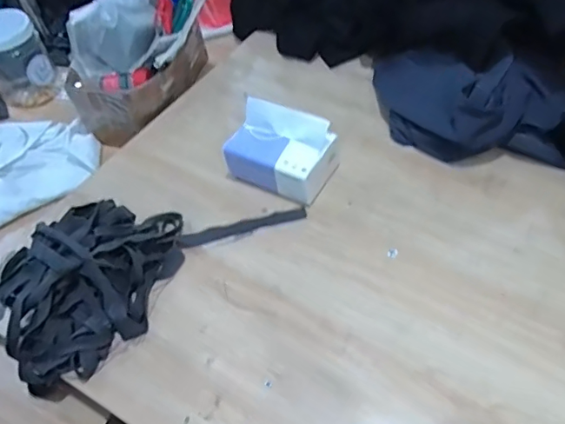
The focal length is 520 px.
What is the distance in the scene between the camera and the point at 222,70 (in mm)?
845

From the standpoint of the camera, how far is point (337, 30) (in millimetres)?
821

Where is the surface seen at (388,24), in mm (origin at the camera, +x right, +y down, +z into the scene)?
(149, -262, 733)

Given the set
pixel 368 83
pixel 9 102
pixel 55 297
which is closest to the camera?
pixel 55 297

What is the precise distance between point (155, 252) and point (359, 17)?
474 mm

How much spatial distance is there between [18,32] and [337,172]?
0.52 metres

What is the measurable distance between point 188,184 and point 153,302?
16.8 centimetres

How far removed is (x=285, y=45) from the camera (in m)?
0.85

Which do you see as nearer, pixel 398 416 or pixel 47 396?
pixel 398 416

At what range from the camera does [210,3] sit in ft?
3.08

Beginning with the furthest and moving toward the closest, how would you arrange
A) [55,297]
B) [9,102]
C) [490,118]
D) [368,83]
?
1. [9,102]
2. [368,83]
3. [490,118]
4. [55,297]

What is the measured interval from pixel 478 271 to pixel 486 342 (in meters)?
0.09

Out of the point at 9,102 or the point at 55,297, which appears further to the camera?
the point at 9,102

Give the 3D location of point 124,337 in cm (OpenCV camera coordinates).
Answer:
(-16.4, 13.1, 54.4)

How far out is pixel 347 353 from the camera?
20.19 inches

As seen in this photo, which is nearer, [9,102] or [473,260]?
[473,260]

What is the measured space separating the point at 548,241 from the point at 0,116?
845 millimetres

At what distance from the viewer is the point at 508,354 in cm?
49.7

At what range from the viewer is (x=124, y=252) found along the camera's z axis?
0.57 metres

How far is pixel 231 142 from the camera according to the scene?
0.64 m

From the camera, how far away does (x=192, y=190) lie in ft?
2.19

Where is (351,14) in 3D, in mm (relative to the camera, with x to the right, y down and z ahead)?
(107, -301, 803)

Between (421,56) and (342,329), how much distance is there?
15.33 inches
